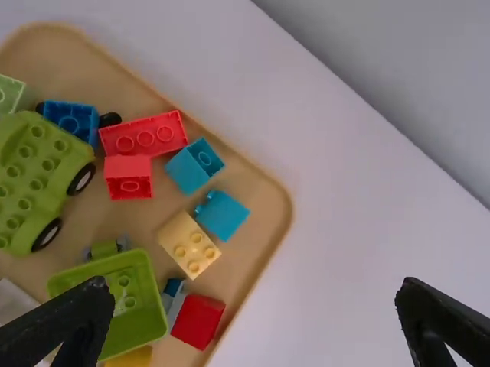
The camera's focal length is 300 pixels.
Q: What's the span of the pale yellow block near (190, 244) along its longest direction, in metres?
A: 0.049 metres
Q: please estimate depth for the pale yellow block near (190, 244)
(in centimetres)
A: 23.9 centimetres
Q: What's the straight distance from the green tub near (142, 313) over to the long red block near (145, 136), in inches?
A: 5.3 inches
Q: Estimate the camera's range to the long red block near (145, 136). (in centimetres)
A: 24.0 centimetres
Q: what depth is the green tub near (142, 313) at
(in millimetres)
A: 213 millimetres
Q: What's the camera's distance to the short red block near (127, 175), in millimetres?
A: 213 millimetres
